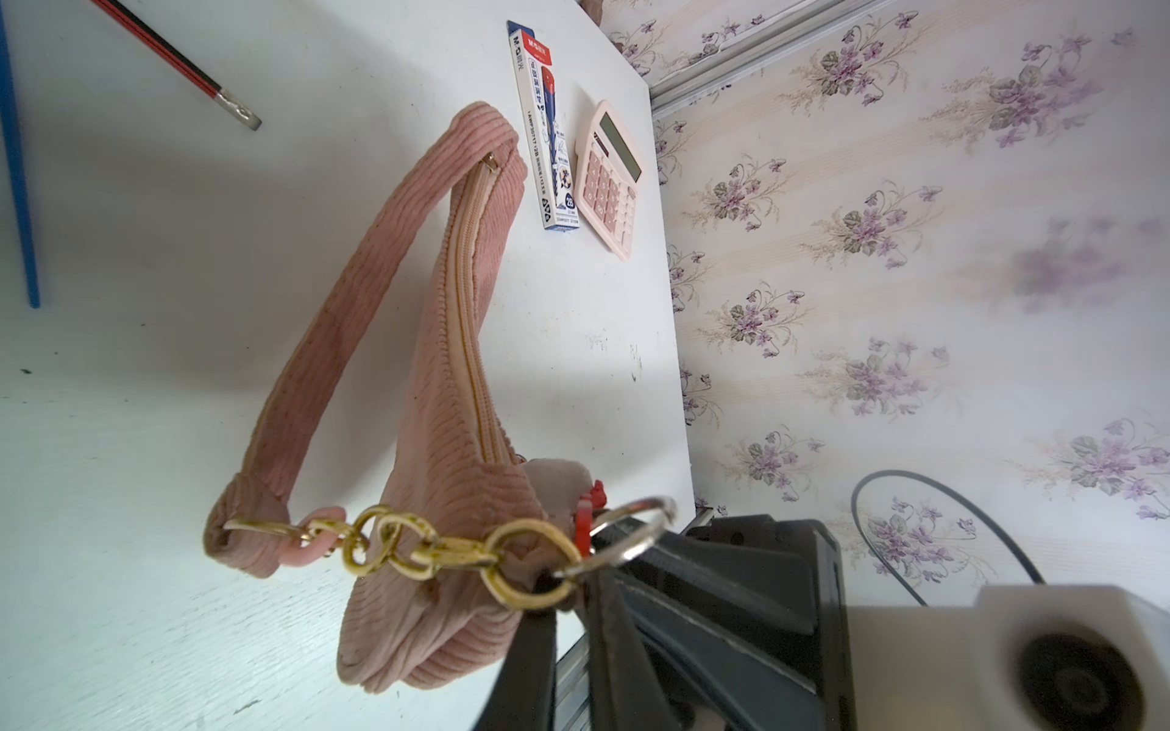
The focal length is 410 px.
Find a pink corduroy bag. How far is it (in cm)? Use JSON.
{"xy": [465, 476], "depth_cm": 11.0}
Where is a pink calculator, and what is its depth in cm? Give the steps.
Location: (607, 163)
Edges: (604, 241), (612, 107)
Size in the image = sqrt((612 - 604)**2 + (241 - 107)**2) = 134 px
Actual size ~ 16.2 cm
Depth = focal length * actual size / size in the image = 410 * 16.2 / 134 = 49.6 cm
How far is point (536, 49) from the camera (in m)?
0.424
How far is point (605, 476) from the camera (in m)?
0.482
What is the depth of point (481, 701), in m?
0.312
